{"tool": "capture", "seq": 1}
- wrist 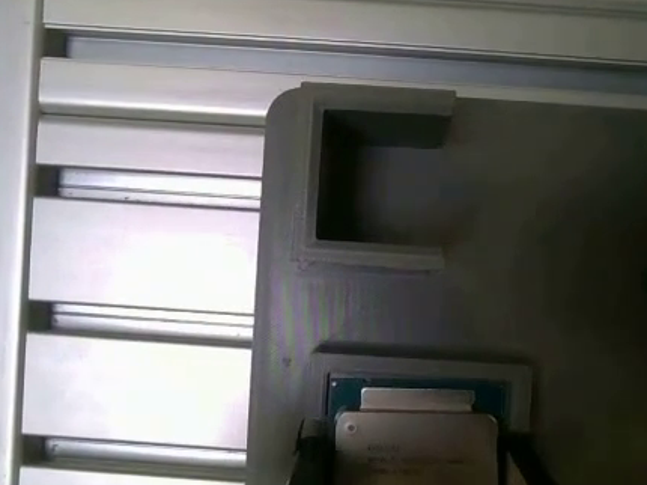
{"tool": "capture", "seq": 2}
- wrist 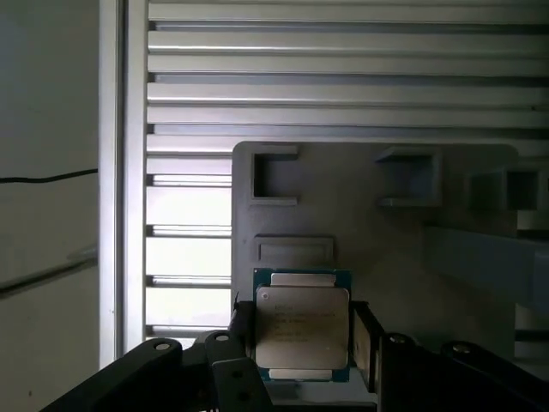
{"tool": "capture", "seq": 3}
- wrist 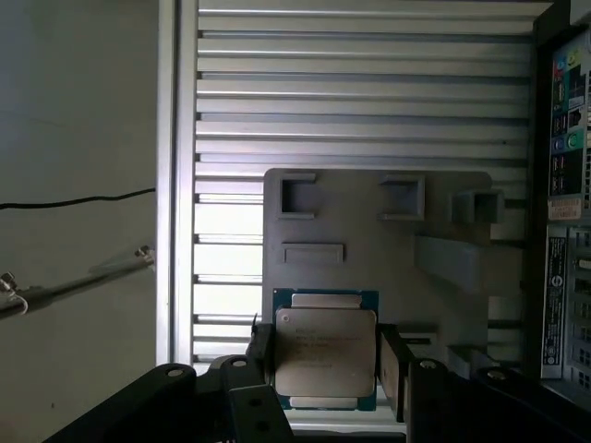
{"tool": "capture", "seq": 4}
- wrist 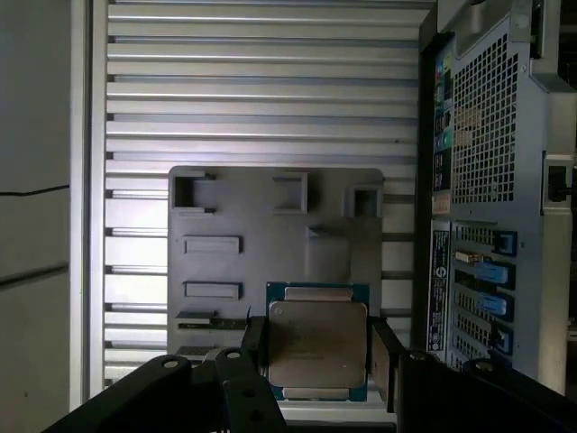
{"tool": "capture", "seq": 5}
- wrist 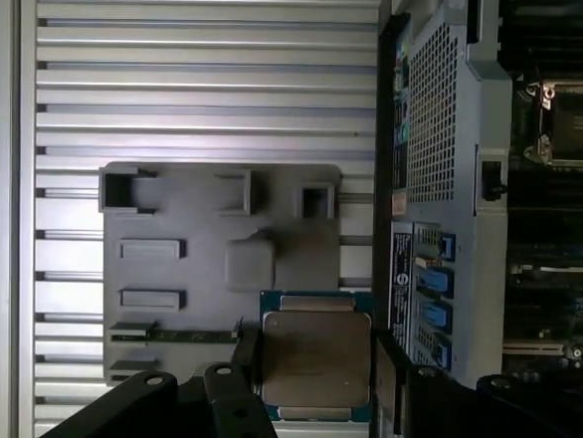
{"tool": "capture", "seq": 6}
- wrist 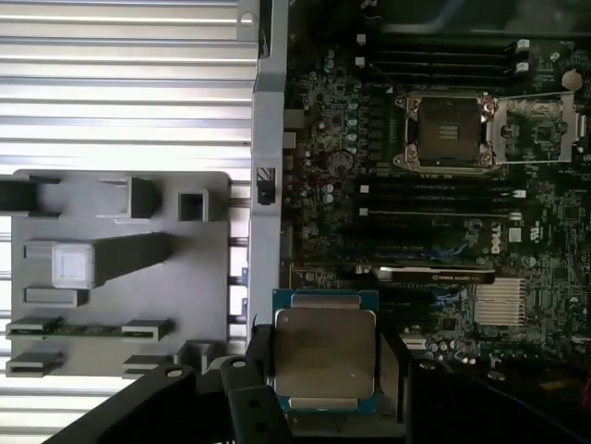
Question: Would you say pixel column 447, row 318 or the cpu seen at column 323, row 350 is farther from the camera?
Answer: I think pixel column 447, row 318.

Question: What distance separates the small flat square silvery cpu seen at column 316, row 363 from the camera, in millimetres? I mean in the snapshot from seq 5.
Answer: 154mm.

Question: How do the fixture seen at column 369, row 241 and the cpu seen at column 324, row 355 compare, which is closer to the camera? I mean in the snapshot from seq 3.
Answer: The cpu, it seems.

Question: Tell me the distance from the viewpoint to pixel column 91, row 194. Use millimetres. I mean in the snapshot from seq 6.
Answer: Close to 362mm.

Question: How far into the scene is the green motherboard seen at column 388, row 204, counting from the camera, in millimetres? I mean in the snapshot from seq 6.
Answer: About 341mm.

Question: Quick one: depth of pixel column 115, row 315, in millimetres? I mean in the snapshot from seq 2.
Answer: Roughly 265mm.

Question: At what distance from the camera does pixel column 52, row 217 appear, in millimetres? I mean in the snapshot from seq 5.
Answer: Close to 367mm.

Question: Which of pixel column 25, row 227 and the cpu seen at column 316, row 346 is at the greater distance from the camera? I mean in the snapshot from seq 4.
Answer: Pixel column 25, row 227, I'd say.

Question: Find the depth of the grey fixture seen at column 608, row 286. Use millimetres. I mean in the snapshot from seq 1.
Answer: About 158mm.

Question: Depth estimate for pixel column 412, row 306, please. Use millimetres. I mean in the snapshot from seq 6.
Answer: The camera is 348mm from pixel column 412, row 306.

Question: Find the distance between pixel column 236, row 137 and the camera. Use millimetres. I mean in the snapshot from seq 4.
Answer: 367mm from the camera.

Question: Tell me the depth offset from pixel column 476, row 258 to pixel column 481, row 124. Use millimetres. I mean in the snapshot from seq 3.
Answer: 140mm behind.

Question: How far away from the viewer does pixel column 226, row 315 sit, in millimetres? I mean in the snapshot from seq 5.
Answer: Looks like 363mm.

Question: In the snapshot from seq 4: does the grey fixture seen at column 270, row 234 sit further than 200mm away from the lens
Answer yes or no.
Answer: Yes.

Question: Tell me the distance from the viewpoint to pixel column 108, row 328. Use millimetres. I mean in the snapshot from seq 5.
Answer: Around 360mm.

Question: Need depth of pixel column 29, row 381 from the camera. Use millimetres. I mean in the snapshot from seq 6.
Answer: Looks like 377mm.

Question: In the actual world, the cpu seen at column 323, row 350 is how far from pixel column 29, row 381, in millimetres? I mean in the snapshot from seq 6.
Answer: About 382mm, straight-line.

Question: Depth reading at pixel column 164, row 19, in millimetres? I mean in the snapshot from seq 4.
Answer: Maybe 364mm.

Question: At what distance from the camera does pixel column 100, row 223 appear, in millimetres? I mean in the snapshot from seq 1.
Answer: It's about 178mm away.

